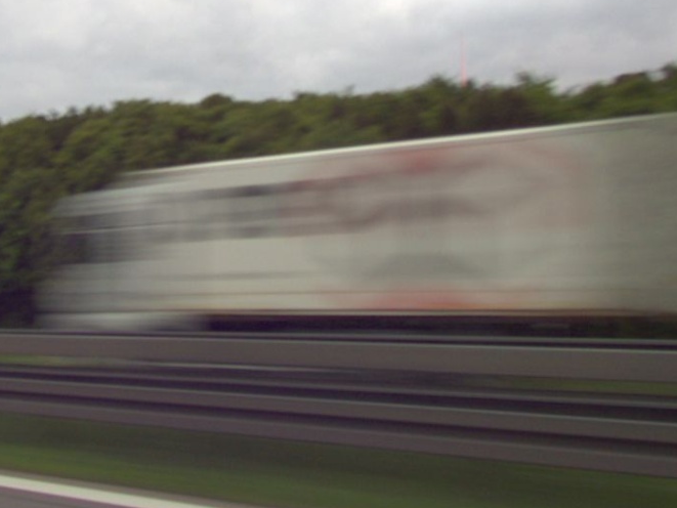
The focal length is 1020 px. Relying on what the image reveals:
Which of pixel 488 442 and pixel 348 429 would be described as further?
pixel 348 429

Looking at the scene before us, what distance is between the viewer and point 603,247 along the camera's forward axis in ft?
50.0

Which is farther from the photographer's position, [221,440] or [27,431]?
[27,431]

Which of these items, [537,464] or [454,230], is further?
[454,230]

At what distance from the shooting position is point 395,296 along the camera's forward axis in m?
16.5

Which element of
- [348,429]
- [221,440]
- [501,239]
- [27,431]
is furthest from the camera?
[501,239]

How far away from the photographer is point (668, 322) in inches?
585

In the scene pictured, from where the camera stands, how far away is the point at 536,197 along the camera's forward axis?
15615 mm

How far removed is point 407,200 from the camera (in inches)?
648

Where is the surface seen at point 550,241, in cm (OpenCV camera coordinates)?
(284, -16, 1541)

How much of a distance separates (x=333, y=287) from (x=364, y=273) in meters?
0.56

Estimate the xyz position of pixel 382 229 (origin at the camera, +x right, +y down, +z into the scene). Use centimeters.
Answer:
(63, -36, 1661)

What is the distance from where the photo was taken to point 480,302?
627 inches

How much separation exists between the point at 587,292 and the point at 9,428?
8387 mm

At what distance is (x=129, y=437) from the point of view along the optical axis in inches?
366

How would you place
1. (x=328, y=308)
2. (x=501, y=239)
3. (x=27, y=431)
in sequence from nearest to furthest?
(x=27, y=431), (x=501, y=239), (x=328, y=308)

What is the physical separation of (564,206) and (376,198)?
2.83m

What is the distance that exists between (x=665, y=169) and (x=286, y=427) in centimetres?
886

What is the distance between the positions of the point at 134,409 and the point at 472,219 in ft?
28.2

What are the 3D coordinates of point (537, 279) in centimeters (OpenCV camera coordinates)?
(270, 36, 1559)

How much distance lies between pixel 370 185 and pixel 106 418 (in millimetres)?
9097

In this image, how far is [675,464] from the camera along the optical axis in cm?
641

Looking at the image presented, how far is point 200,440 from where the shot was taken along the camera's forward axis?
29.1 feet
